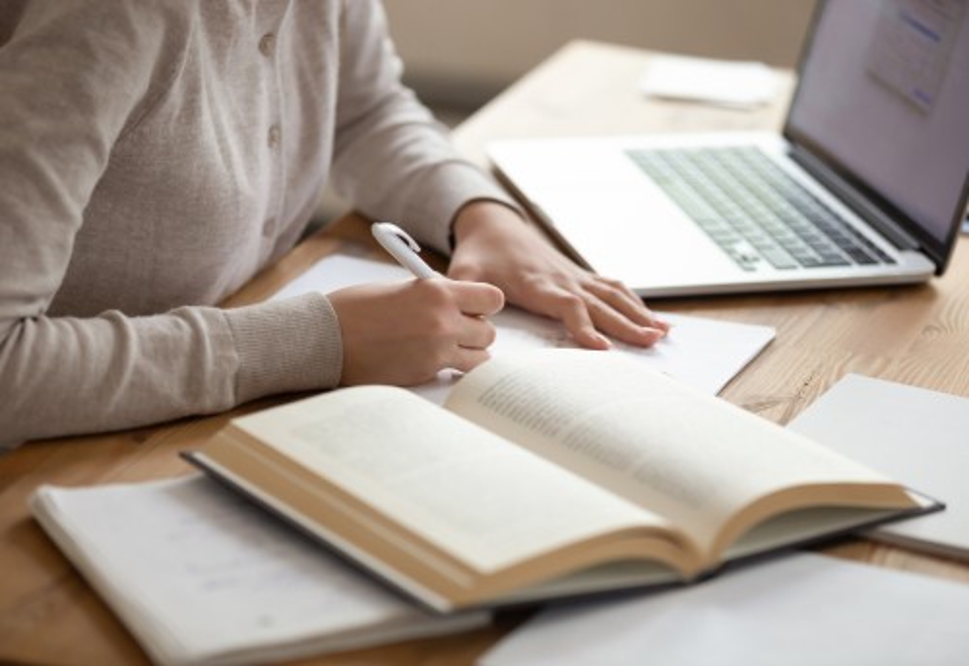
- What is the longest dimension of the open textbook near (547, 483)? (Unit: m)
- Along its longest axis, the open textbook near (547, 483) measures 0.33 metres.
- Distance, the white pen near (402, 248) to the open textbook near (547, 483)? (Unit: m)
- In the real scene, the white pen near (402, 248) and the open textbook near (547, 483) are separated by 0.24 metres, point to point.
